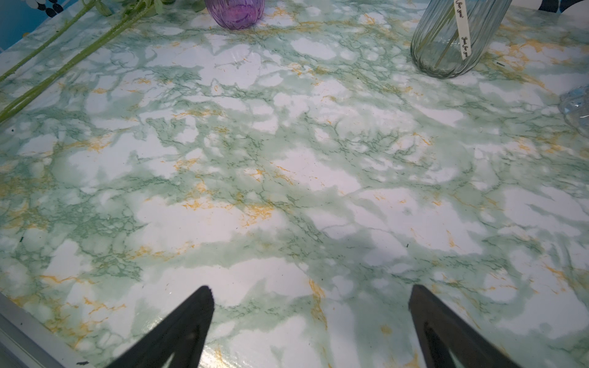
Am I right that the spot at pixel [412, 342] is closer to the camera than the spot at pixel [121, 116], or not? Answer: Yes
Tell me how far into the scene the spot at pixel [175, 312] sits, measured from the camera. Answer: 7.2 centimeters
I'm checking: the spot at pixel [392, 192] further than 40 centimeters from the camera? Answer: No
